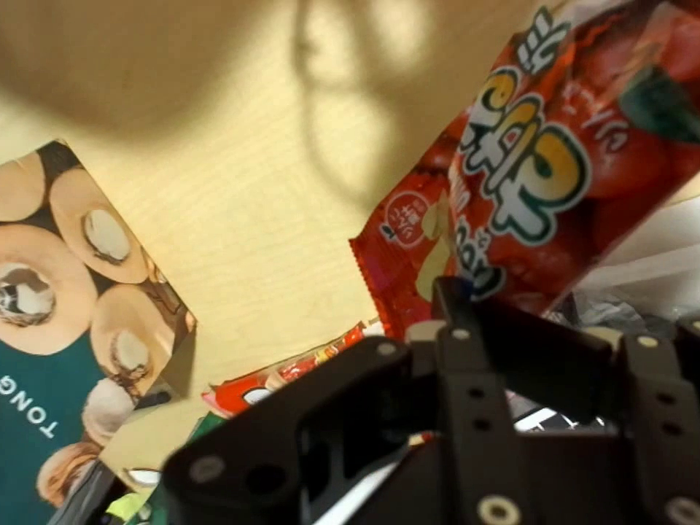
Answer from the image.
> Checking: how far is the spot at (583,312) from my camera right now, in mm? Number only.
428
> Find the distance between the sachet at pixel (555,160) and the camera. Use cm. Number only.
12.7
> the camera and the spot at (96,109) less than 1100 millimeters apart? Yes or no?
yes
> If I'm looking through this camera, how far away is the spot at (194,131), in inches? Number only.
17.3
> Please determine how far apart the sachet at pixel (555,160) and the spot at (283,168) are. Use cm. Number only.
33.2
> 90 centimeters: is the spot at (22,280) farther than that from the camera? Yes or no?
no
